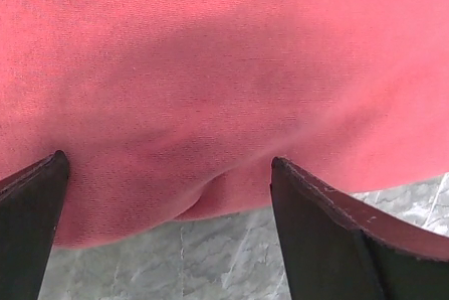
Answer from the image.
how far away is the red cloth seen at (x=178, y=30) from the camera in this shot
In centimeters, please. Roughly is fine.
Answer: 16 cm
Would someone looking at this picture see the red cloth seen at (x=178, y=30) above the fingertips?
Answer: yes
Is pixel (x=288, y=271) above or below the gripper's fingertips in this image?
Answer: below
